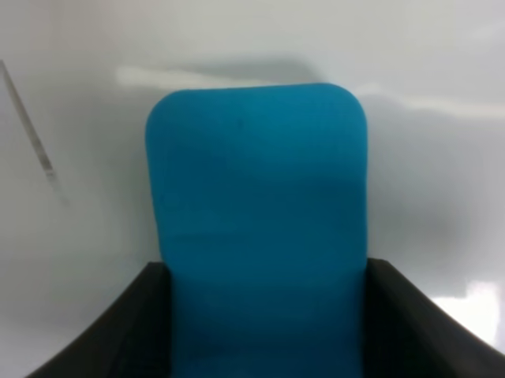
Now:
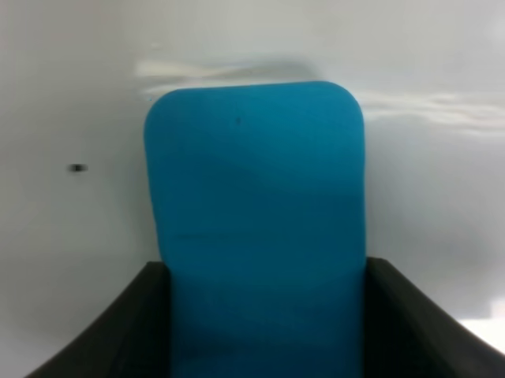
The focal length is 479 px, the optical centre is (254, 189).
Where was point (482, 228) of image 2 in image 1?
out of view
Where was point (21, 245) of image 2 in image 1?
out of view
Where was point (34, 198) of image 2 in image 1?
out of view
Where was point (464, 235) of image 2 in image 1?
out of view
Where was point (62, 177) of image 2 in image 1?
out of view
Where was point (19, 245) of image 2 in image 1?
out of view
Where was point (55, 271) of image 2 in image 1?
out of view
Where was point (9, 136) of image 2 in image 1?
out of view
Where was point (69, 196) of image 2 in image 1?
out of view
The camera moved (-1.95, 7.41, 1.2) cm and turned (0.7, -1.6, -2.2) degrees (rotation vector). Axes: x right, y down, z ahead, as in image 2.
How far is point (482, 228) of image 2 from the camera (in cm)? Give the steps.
In image 1: out of view, so can't triangulate
Estimated depth ≈ 13.4 cm
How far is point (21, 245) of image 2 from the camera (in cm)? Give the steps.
In image 1: out of view, so can't triangulate
Estimated depth ≈ 13.8 cm
